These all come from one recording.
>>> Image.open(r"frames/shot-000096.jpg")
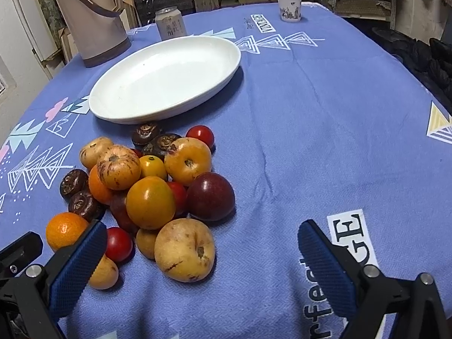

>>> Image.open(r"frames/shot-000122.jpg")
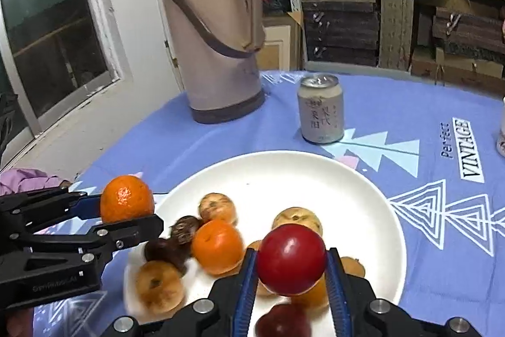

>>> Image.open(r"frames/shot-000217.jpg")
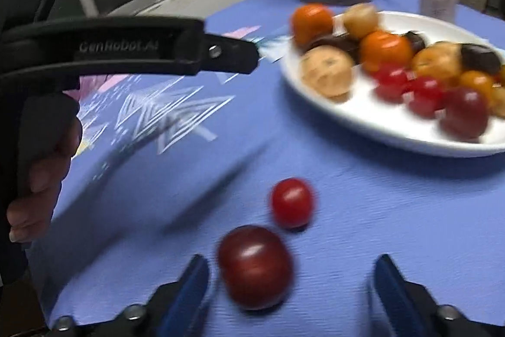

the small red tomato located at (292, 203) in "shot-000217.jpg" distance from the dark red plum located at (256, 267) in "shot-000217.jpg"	2 inches
